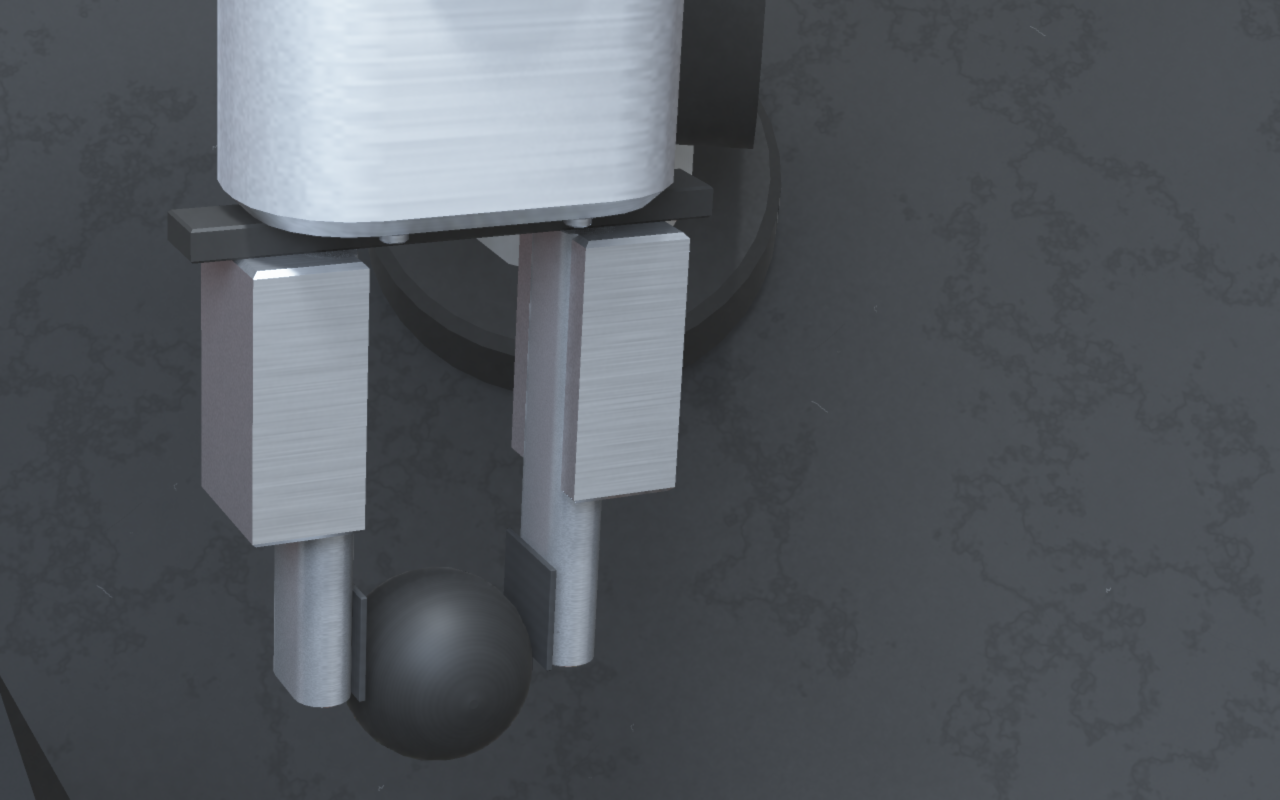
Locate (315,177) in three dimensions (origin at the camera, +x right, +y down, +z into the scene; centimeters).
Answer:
(-5.3, -3.6, 44.7)

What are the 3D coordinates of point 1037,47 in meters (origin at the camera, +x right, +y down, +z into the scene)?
(0.145, -0.128, 0.999)

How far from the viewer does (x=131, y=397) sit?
93.2cm

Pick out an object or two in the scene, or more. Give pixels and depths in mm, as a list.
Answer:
- ball (442, 664): 493 mm

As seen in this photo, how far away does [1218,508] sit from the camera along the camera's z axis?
91.9 centimetres

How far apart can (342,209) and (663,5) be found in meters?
0.065

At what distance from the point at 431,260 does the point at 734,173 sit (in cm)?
10.7

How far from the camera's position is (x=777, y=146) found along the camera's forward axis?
3.094 ft

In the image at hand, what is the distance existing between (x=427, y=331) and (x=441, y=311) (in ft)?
0.056

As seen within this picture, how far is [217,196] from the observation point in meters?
0.967

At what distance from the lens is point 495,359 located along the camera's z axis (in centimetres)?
91.3

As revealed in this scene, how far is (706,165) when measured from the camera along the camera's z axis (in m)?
0.935

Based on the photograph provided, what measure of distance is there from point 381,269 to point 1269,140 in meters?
0.321

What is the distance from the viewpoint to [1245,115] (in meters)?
0.987

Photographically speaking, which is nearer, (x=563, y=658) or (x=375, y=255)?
(x=563, y=658)

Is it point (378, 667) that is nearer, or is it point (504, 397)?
point (378, 667)

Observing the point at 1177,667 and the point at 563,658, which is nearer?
the point at 563,658

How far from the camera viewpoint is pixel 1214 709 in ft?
2.913
